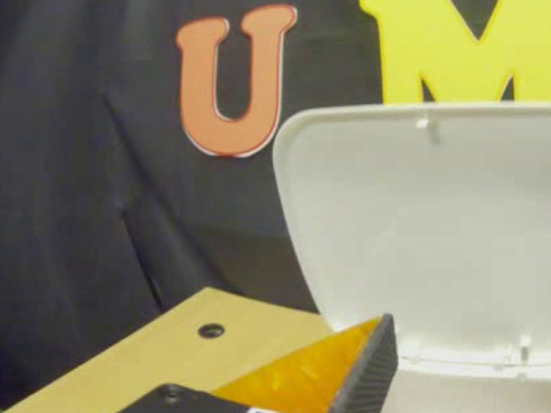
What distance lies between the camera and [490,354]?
246 mm

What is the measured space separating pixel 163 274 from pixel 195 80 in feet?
1.916

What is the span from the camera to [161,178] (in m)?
0.982

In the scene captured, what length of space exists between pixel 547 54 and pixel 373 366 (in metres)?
0.497

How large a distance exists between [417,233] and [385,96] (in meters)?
0.419

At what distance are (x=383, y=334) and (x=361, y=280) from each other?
0.128 meters

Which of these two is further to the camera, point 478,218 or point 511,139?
point 478,218

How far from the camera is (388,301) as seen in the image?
263 mm

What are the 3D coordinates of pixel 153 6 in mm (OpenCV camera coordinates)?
(-348, -487, 899)

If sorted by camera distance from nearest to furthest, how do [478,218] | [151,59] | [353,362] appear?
1. [353,362]
2. [478,218]
3. [151,59]

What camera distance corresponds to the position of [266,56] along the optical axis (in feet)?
2.367

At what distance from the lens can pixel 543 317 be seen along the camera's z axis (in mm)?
208

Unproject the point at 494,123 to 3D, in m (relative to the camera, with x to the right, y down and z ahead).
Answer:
(0.099, -0.043, 0.173)

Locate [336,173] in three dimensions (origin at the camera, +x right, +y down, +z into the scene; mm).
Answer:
(34, -21, 234)

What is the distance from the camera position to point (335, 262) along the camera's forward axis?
26.6 centimetres

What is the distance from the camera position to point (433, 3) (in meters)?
0.492

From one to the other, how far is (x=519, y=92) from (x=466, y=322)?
1.245 feet

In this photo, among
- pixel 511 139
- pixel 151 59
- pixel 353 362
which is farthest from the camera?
pixel 151 59

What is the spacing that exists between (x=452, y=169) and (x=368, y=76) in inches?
17.71

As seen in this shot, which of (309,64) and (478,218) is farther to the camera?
(309,64)

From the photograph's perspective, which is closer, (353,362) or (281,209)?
(353,362)

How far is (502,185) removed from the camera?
18.5 centimetres

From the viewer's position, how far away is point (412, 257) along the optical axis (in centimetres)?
23.6
